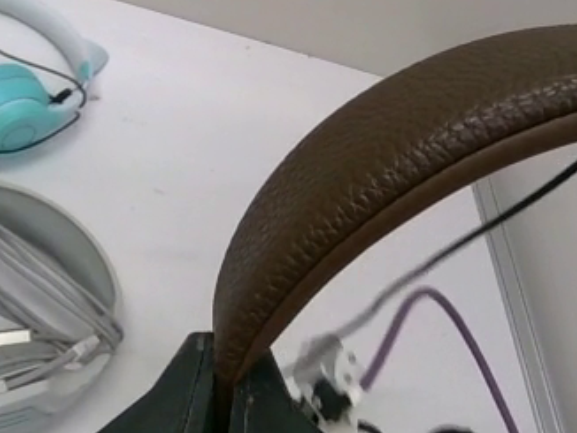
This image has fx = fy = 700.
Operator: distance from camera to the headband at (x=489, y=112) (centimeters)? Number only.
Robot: 9.9
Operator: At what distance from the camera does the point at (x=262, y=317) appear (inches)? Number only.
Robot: 4.3
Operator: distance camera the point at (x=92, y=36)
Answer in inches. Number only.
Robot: 29.6
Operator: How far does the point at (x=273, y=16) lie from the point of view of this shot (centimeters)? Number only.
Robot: 85.3
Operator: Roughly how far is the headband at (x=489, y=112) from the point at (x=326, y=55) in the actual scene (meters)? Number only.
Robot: 0.850
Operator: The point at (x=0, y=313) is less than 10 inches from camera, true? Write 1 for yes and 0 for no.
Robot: 0
